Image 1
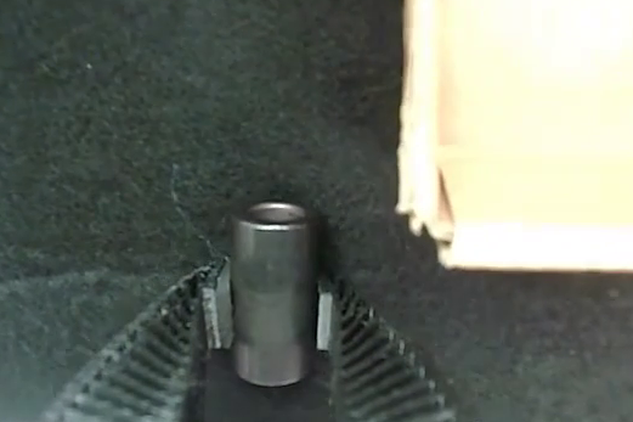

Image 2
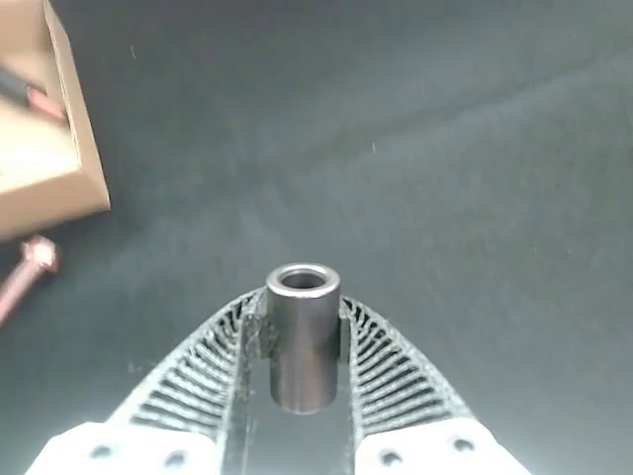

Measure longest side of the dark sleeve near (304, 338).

In the real world, the longest dimension of the dark sleeve near (304, 338) is about 4.1 cm.

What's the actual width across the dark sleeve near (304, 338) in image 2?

The real width of the dark sleeve near (304, 338) in image 2 is roughly 2.1 cm.

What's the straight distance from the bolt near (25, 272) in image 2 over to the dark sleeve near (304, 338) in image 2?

The direct distance between the bolt near (25, 272) in image 2 and the dark sleeve near (304, 338) in image 2 works out to 21.0 cm.

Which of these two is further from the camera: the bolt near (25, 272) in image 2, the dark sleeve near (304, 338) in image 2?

Between the bolt near (25, 272) in image 2 and the dark sleeve near (304, 338) in image 2, the one lying at greater depth is the bolt.

